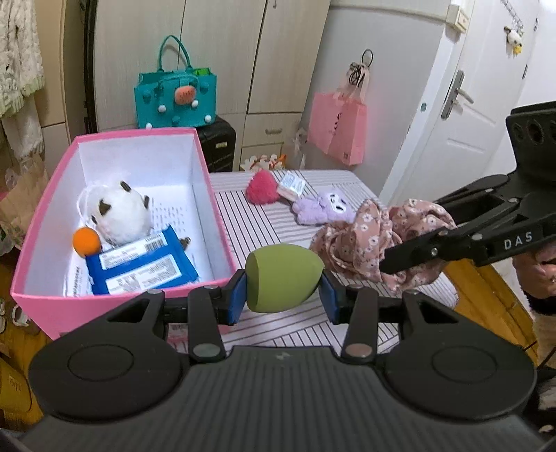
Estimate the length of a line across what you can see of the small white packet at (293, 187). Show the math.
Actual span ≈ 4.2 cm
Endpoints: (281, 180), (302, 193)
Apparent span = √((302 - 281)² + (193 - 180)²) = 25 px
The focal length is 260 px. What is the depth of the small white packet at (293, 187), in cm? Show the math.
Depth = focal length × actual span / apparent span = 260 × 4.2 / 25 = 43.7 cm
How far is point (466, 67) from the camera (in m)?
0.70
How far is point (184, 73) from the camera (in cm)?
77.3
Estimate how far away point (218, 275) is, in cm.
26.4
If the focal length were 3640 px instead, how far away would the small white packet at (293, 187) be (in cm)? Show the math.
Depth = focal length × actual span / apparent span = 3640 × 4.2 / 25 = 611.5 cm
